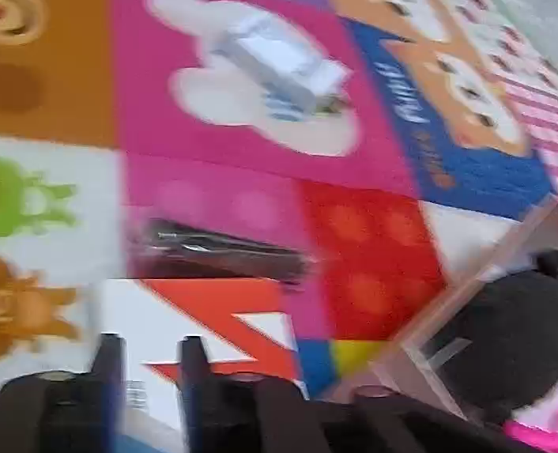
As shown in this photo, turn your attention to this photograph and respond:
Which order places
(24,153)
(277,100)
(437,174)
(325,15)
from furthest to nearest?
(325,15), (437,174), (277,100), (24,153)

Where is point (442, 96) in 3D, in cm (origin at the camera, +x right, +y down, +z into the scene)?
(14.3, -10.7, 48.3)

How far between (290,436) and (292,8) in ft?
1.38

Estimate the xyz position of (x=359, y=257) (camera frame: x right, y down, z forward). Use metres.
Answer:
(0.044, 0.017, 0.319)

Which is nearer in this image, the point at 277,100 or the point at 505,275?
the point at 505,275

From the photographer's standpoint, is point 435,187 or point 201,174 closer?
point 201,174

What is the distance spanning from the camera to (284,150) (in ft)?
1.11

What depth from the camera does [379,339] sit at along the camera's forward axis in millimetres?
294

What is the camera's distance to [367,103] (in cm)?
41.4

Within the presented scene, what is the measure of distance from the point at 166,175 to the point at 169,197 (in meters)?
0.01

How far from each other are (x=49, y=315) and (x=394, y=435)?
16.8 centimetres

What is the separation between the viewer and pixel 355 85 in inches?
16.50

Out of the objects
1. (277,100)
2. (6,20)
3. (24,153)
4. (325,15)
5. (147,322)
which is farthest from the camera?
(325,15)

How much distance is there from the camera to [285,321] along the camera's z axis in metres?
0.25

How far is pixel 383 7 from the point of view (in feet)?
1.76

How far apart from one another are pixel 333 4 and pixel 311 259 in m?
0.30

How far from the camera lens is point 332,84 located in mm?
371

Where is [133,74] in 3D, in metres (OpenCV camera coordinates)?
(-0.080, -0.086, 0.317)

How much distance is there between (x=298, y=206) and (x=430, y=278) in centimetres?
9.3

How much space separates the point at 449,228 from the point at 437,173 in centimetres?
4.8

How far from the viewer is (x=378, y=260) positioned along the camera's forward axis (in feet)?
1.07

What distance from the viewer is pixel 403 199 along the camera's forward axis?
0.37 meters

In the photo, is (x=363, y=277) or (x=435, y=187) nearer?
(x=363, y=277)
